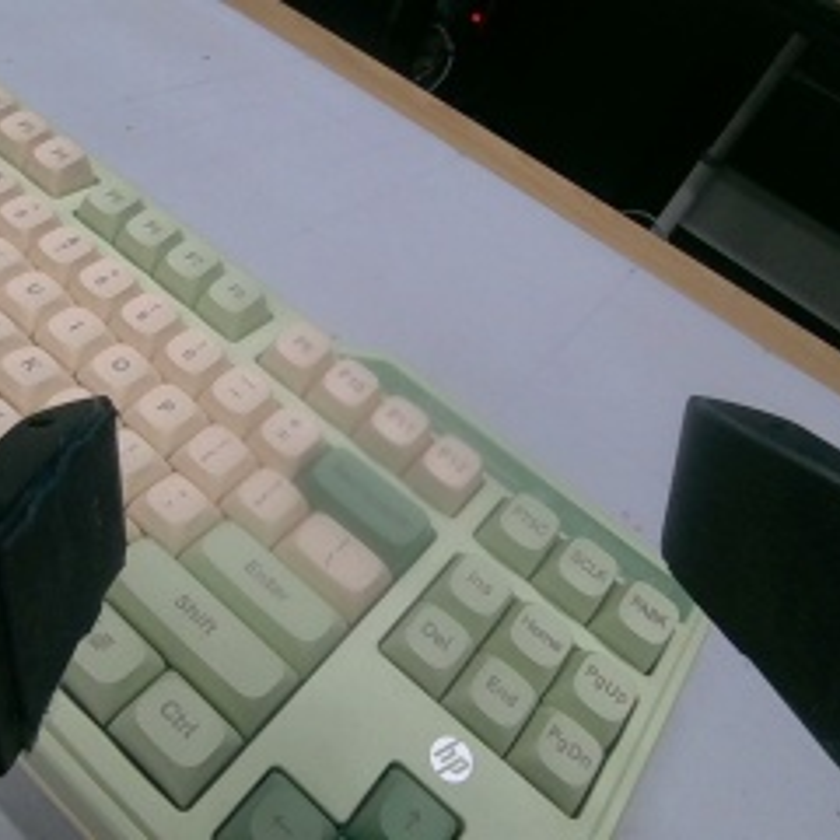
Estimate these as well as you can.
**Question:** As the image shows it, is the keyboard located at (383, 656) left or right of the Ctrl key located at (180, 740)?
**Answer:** right

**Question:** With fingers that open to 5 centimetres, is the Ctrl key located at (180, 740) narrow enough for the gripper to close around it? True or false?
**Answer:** true

